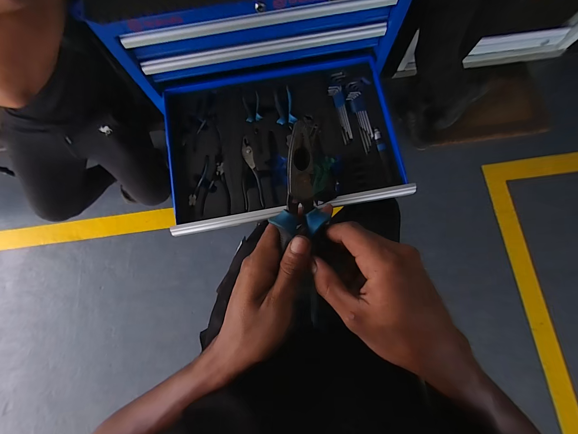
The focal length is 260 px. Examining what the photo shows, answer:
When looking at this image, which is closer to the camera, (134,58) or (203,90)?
(134,58)

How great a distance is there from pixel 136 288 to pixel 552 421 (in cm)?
216.0

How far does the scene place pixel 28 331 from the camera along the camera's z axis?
4.171ft

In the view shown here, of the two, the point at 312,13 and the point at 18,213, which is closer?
the point at 312,13

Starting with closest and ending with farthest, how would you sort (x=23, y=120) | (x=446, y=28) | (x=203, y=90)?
1. (x=203, y=90)
2. (x=23, y=120)
3. (x=446, y=28)

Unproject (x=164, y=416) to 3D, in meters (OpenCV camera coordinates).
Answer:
(-0.127, 0.205, 0.270)

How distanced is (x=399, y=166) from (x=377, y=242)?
530 millimetres

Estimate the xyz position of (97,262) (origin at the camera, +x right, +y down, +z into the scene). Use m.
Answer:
(-0.985, 0.232, 1.360)

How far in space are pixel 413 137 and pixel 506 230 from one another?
683 millimetres

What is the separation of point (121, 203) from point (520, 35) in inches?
94.65

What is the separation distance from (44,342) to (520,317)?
7.758 ft

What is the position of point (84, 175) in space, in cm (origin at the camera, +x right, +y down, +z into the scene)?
(-85.5, -17.2, 110.5)

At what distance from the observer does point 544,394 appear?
51.55 inches

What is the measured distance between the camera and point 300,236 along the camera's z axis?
0.24 meters

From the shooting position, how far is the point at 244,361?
235 mm

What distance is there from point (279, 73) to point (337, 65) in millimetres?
169

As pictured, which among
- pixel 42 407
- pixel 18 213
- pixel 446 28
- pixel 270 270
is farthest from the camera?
pixel 18 213

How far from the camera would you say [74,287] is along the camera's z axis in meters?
1.32

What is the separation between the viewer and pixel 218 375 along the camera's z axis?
9.62 inches

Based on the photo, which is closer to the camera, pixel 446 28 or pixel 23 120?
pixel 23 120

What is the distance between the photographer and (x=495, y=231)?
1417 millimetres

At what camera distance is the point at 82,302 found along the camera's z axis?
4.284 feet

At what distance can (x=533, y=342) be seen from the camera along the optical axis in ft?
4.29
